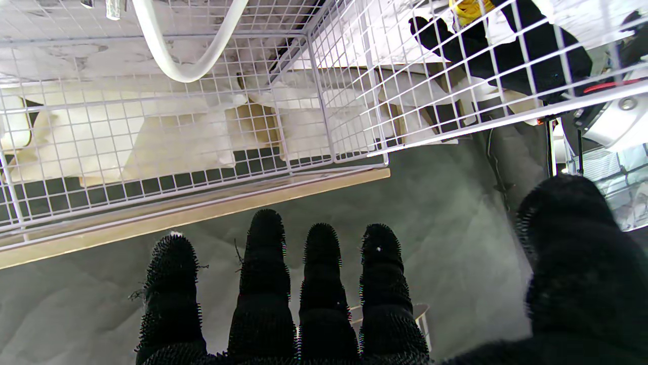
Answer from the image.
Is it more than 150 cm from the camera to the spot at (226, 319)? no
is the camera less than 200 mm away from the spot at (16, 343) no
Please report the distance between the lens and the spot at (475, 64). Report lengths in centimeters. 29.7 cm
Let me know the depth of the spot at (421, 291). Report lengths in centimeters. 88.1 cm
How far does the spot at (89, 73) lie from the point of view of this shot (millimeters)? 343 mm
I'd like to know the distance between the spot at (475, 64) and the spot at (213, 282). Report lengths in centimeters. 66.2 cm
